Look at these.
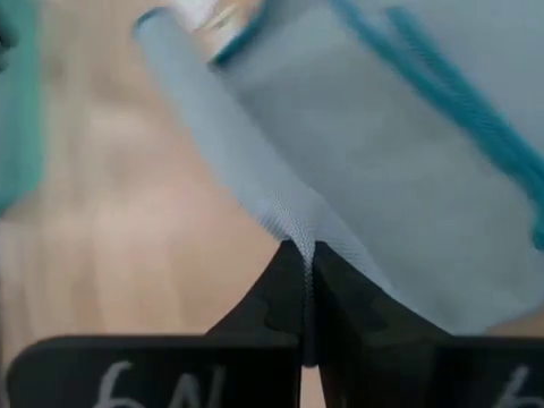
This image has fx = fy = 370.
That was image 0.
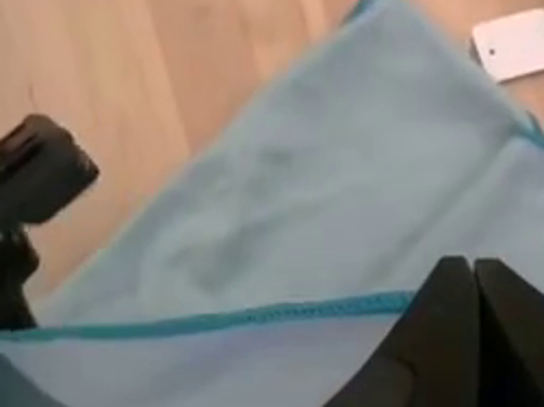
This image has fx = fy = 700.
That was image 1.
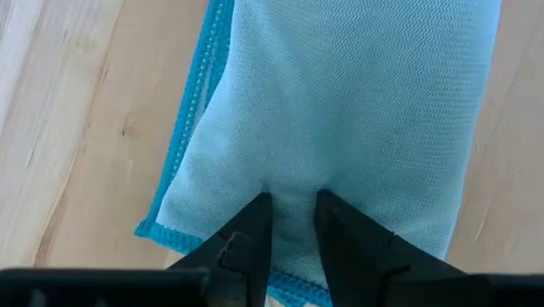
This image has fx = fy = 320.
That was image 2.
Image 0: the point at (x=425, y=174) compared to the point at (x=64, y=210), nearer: point at (x=425, y=174)
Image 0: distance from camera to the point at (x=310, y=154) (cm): 17
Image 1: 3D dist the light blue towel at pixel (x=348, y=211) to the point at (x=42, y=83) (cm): 18
